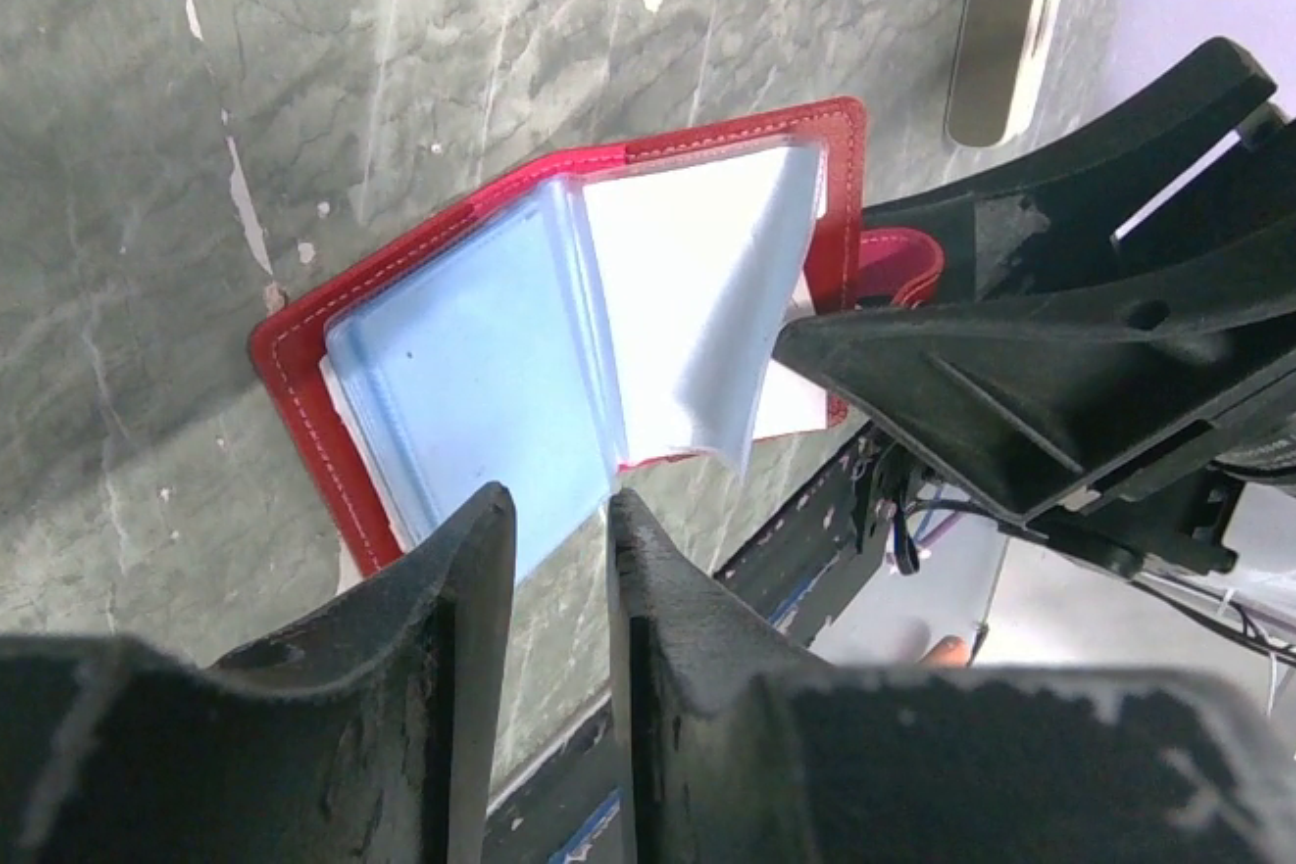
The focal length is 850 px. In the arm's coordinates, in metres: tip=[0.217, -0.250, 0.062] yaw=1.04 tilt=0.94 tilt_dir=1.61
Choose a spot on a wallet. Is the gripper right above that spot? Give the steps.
Wallet: pixel (530, 353)
Going straight down, the gripper lands at: (397, 419)
Offset right in the picture ≈ 0.037 m
Offset up in the picture ≈ 0.003 m
Picture right, in the arm's axes = (cos(yaw), sin(yaw)) = (cos(1.04), sin(1.04)) = (0.506, 0.862)
Picture up, in the arm's axes = (-sin(yaw), cos(yaw)) = (-0.862, 0.506)
Move = offset right * picture right + offset up * picture up = 0.037 * (0.506, 0.862) + 0.003 * (-0.862, 0.506) = (0.016, 0.033) m
Goal = tip + move = (0.217, -0.250) + (0.016, 0.033) = (0.233, -0.217) m
Distance to move = sqrt(0.016^2 + 0.033^2) = 0.037 m
Lined up (within 0.02 m)? 0.037 >= 0.02, so no
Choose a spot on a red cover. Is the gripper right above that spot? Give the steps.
Red cover: pixel (287, 339)
Going straight down, the gripper lands at: (397, 419)
Offset right in the picture ≈ -0.017 m
Offset up in the picture ≈ 0.020 m
Picture right, in the arm's axes = (cos(yaw), sin(yaw)) = (cos(1.04), sin(1.04)) = (0.506, 0.862)
Picture up, in the arm's axes = (-sin(yaw), cos(yaw)) = (-0.862, 0.506)
Move = offset right * picture right + offset up * picture up = -0.017 * (0.506, 0.862) + 0.020 * (-0.862, 0.506) = (-0.026, -0.005) m
Goal = tip + move = (0.217, -0.250) + (-0.026, -0.005) = (0.191, -0.255) m
Distance to move = sqrt((-0.026)^2 + (-0.005)^2) = 0.026 m
Lined up (within 0.02 m)? 0.026 >= 0.02, so no
